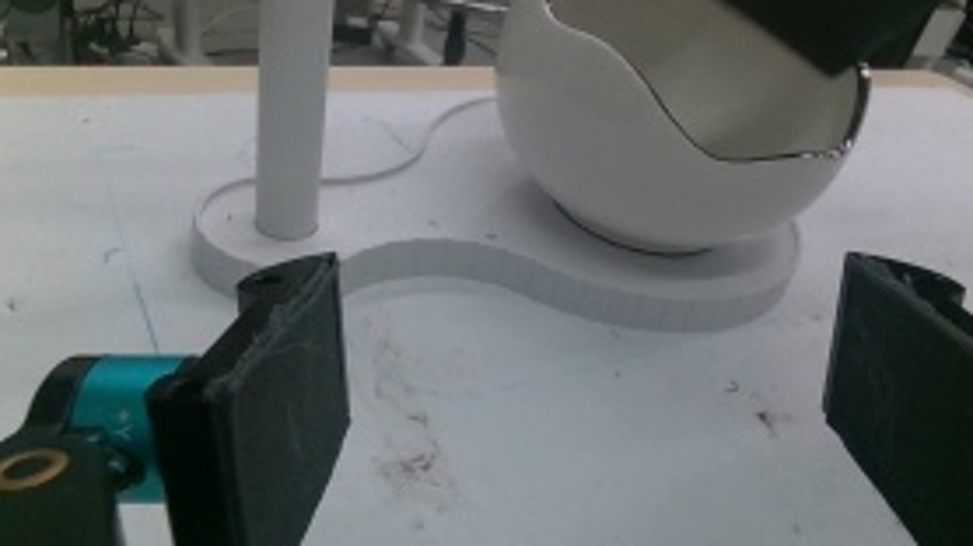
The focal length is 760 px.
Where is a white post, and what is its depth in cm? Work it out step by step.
Location: (288, 103)
Opposite edges: (259, 56), (326, 60)
Size in the image = √((326 − 259)² + (60 − 56)²) = 67 px
True size ≈ 1.9 cm
Distance from the camera = focal length × true size / size in the image = 760 × 1.9 / 67 = 21.6 cm
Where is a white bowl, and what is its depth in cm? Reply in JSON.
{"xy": [750, 127], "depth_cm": 32.2}
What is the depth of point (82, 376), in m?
0.08
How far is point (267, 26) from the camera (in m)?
0.21
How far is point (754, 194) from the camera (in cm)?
25.0
